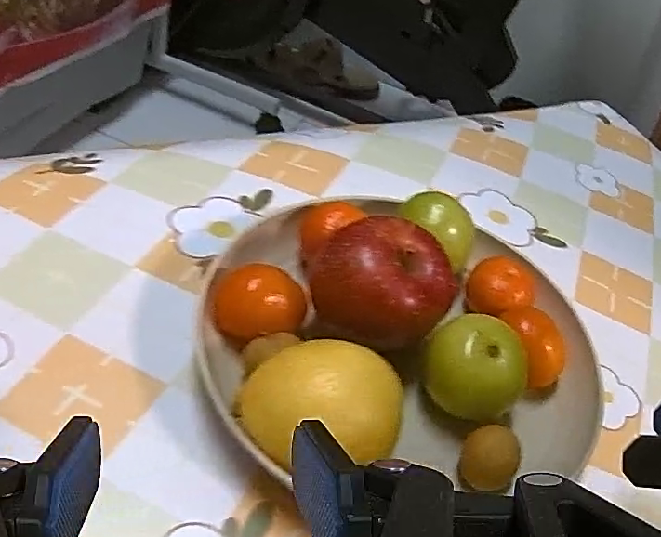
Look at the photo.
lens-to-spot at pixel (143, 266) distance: 35 cm
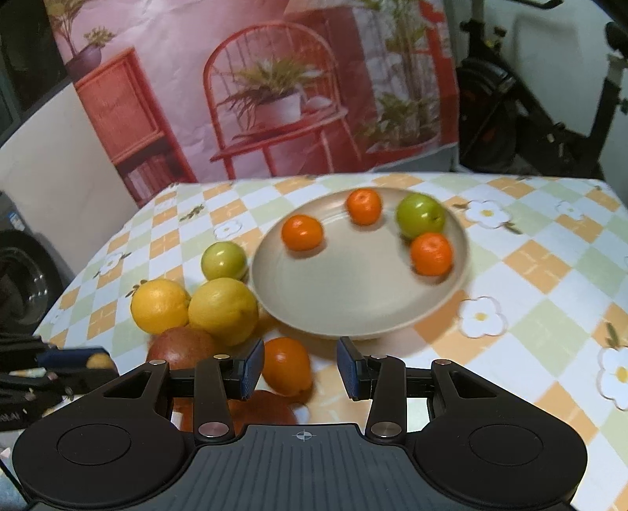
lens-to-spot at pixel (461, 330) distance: 19 cm
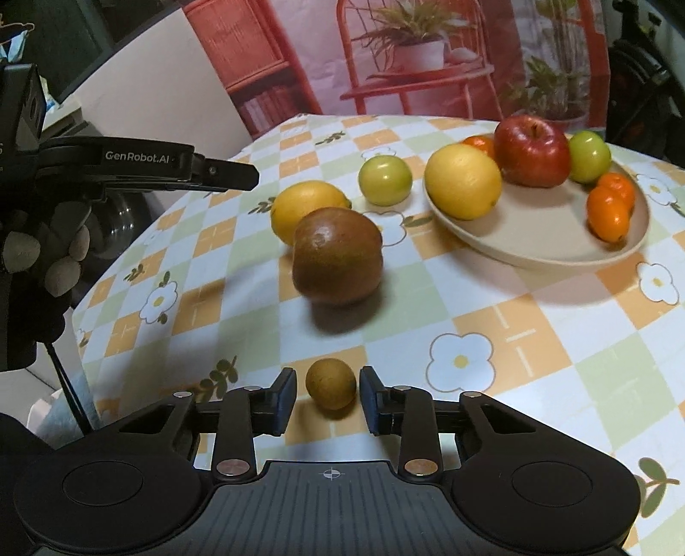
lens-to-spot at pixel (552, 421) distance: 12 cm
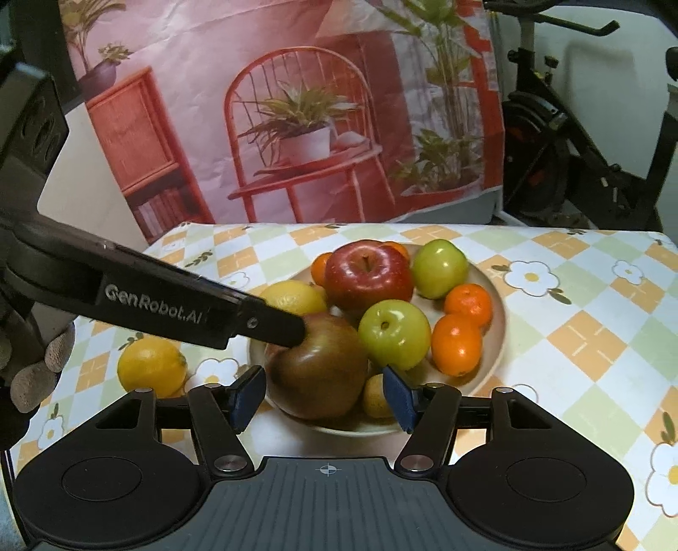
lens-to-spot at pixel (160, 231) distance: 81 cm
